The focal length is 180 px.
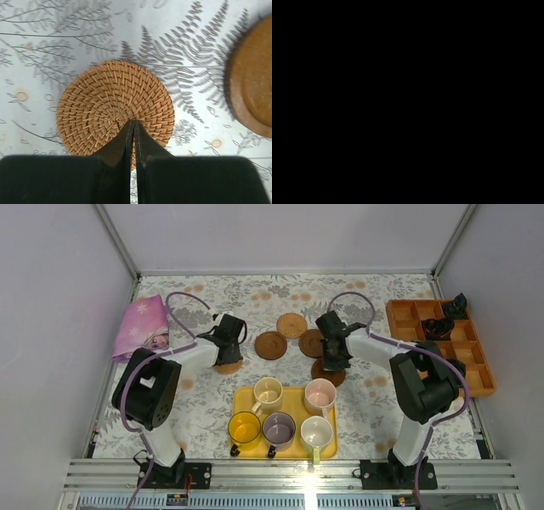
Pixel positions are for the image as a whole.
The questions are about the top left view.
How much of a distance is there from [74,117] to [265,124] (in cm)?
16.1

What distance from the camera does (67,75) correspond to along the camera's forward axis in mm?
146

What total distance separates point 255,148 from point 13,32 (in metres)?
0.23

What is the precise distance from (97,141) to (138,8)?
11.0 centimetres

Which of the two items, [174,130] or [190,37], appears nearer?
[190,37]

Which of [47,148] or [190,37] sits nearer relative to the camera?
[190,37]

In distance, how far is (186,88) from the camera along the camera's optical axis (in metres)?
0.15

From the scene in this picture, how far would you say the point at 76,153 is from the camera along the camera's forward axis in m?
0.15

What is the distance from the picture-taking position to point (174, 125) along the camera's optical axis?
16.0 cm

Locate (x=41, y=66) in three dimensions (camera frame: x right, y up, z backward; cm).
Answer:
(-7.5, 2.8, -14.3)

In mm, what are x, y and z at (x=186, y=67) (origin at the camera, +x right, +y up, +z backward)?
(41, 28, -147)

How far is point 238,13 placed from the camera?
13.8cm

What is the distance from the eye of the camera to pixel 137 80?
5.58 inches

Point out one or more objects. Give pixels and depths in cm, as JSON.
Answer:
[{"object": "woven coaster", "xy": [113, 108], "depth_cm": 14.5}]

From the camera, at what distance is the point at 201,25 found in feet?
0.46

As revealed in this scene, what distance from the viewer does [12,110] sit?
15.2cm
